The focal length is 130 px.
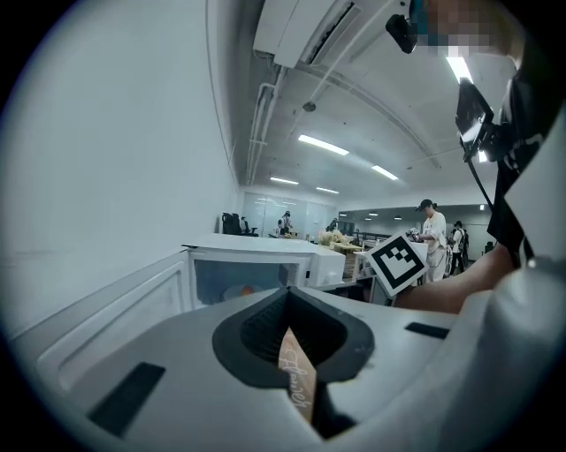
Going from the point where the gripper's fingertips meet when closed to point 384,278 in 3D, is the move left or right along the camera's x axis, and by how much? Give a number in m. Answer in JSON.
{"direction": "right", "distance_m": 0.104}

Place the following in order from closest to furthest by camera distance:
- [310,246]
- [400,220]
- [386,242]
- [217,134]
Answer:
[386,242], [310,246], [217,134], [400,220]

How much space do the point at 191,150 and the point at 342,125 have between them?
345.3 centimetres

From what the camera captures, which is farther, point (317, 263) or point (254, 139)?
point (254, 139)

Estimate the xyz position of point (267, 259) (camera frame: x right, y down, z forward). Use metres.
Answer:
(-0.047, 0.093, 0.340)

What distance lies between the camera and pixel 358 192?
5.883m

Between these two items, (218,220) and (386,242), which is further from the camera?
(218,220)

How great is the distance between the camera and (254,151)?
9.583 feet

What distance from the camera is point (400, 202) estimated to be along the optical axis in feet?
14.231

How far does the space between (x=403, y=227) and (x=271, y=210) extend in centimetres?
597.9

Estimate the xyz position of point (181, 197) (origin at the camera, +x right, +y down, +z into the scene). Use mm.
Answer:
(-726, -193, 785)

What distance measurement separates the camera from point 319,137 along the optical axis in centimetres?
333.1

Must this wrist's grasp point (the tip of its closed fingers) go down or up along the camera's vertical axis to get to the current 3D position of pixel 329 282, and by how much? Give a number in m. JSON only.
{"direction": "down", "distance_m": 0.114}

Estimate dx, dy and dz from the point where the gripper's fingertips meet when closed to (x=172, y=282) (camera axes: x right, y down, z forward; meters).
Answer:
(-0.230, 0.062, 0.094)

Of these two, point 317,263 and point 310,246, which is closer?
point 317,263

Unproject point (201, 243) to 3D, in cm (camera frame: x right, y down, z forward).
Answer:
(-22.2, 4.9, 31.5)

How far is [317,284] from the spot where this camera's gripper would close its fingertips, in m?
0.284

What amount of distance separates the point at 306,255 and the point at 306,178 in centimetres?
616.1

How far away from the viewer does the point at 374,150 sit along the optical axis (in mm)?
3322

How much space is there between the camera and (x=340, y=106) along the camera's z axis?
2141 millimetres

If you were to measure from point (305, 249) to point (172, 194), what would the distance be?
83.0cm

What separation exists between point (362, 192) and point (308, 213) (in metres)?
2.827

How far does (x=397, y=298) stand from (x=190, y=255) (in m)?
0.386

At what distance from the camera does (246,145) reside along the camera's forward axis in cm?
352.4

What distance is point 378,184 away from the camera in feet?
16.488

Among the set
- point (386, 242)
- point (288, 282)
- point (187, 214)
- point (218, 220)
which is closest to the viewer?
point (386, 242)

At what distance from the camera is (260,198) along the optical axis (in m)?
5.673
